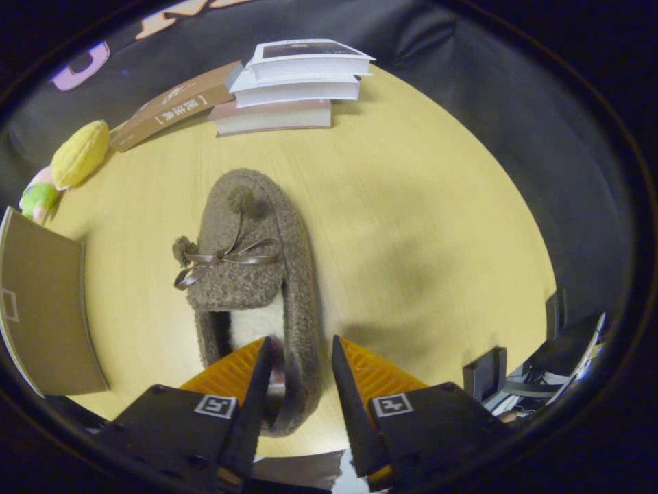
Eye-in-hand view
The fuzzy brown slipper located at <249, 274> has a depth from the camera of 12.9 cm.
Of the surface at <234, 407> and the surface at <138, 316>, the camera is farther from the surface at <138, 316>.
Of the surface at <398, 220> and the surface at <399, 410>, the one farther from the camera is the surface at <398, 220>.
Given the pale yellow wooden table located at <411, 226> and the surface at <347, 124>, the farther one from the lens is the surface at <347, 124>.
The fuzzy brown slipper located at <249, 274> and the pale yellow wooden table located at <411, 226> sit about 17.6 cm from each other.
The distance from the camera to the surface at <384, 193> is 24.4 cm.
